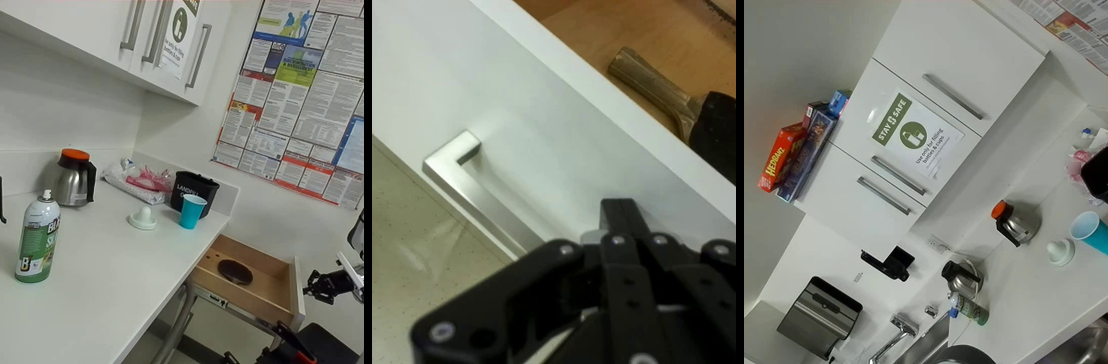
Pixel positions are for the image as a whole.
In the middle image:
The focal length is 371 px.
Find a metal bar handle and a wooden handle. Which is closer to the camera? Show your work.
Metal bar handle: pixel (485, 202), depth ≈ 19.1 cm
Wooden handle: pixel (654, 86), depth ≈ 36.4 cm
Depths: 19.1 < 36.4
Closer: metal bar handle
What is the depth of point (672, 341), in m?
0.085
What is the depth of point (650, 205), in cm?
16.4
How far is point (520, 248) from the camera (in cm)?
19.2
